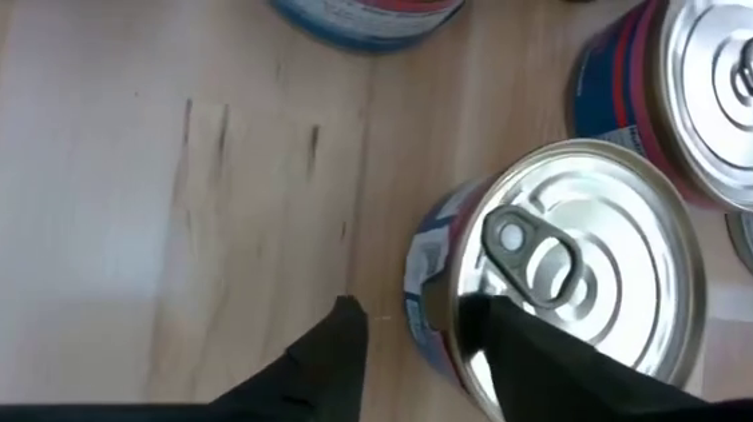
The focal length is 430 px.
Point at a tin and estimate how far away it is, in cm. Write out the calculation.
Pixel: (603, 275)
Endpoints: (407, 312), (698, 246)
Size in the image = √((698 - 407)² + (312 - 246)²) = 298 px
Real size ≈ 8.6 cm
Depth = focal length · real size / size in the image = 430 · 8.6 / 298 = 12.4 cm
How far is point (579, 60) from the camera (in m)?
0.167
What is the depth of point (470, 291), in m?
0.103
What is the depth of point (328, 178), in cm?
13.4
